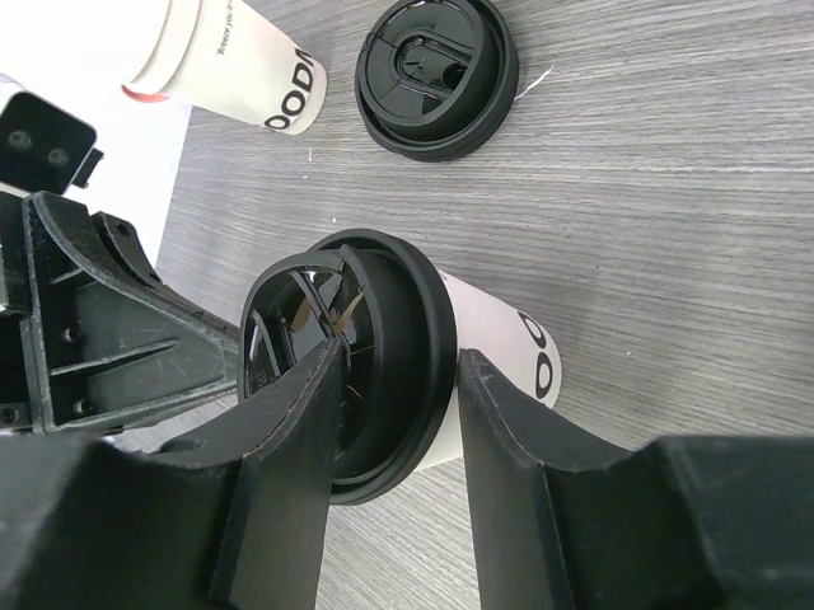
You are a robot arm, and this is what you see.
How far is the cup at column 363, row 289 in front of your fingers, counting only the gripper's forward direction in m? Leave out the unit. 0.012
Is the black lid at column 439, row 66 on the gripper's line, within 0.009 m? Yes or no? No.
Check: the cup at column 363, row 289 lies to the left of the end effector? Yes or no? Yes.
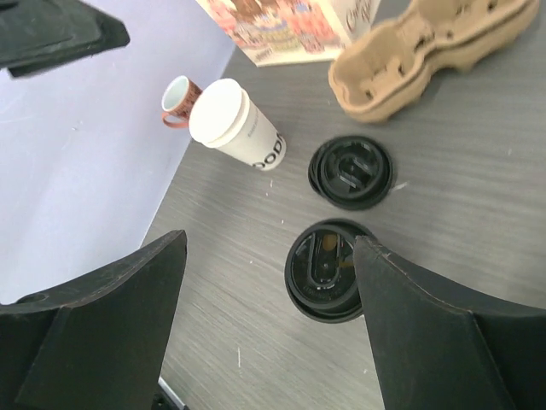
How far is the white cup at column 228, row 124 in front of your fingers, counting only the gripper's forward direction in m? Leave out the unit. 0.250
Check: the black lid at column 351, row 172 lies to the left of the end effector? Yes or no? No.
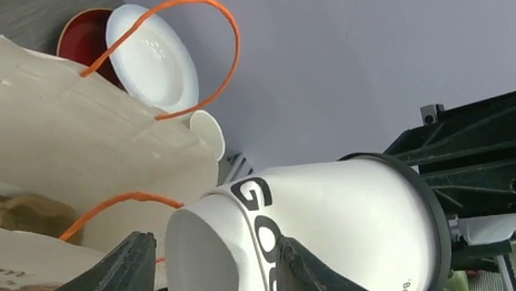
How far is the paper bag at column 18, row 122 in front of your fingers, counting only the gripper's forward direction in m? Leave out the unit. 0.185
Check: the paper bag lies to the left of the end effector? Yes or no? Yes.
